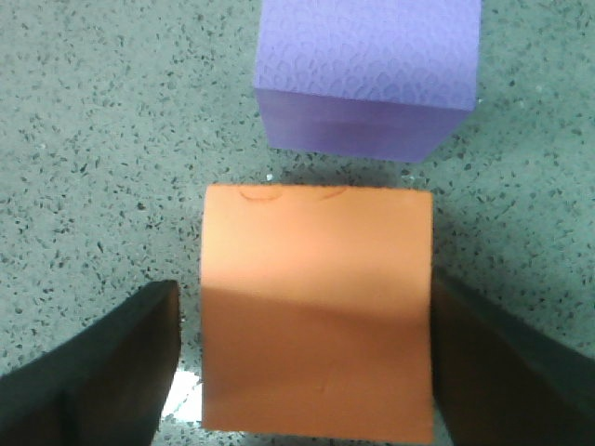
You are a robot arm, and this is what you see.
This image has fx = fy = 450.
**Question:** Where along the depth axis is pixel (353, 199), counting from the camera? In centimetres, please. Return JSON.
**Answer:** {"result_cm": 12.0}

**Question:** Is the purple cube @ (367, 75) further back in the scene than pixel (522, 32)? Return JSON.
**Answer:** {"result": false}

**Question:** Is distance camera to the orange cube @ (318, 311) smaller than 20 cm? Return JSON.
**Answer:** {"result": true}

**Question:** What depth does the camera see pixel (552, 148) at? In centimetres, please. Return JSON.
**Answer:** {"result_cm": 18.0}

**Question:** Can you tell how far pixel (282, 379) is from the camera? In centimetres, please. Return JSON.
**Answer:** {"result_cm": 11.2}

